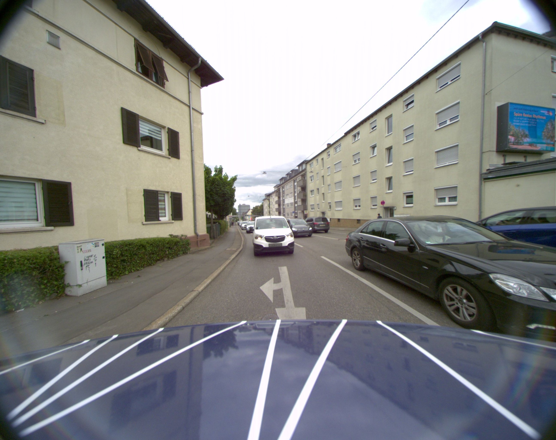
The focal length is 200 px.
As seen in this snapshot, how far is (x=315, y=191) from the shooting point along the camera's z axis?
125ft

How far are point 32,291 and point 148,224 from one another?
500 centimetres

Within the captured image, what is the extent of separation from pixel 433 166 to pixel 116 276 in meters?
20.1

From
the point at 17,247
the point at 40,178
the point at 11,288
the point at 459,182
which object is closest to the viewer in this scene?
the point at 11,288

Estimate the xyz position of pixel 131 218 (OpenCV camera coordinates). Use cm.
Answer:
(-560, -15, 739)

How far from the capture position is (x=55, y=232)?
5.57 metres

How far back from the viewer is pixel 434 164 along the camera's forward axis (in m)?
15.2

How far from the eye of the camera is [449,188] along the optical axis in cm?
1425

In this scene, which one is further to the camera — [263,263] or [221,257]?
[221,257]

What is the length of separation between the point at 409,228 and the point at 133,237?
29.5 feet

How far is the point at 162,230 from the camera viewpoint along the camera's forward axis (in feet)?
28.0

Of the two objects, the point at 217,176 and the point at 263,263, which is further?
the point at 217,176

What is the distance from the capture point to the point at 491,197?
12.0m

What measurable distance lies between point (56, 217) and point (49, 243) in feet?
2.48

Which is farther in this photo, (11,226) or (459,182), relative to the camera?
(459,182)

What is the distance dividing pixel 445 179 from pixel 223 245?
16850mm

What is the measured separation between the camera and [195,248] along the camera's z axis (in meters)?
10.0

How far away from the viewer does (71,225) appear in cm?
588

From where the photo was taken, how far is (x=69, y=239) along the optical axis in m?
5.82

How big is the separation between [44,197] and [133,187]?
2.41 meters

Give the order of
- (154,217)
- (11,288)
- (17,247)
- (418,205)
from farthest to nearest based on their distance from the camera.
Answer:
(418,205)
(154,217)
(17,247)
(11,288)

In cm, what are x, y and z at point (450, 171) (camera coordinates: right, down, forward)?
(1238, -368, 1413)

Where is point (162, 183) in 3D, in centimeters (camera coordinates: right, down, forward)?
(-512, -169, 857)
